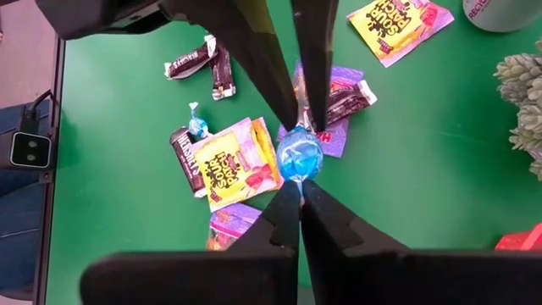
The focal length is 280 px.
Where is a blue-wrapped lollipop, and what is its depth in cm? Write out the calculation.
Location: (198, 128)
Edges: (190, 104), (201, 137)
Apparent size = sqrt((201 - 190)**2 + (137 - 104)**2) = 35 px
Physical size ~ 4.1 cm
Depth = focal length * physical size / apparent size = 280 * 4.1 / 35 = 32.8 cm
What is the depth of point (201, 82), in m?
0.346
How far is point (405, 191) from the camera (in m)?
0.266
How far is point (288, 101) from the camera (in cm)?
12.7
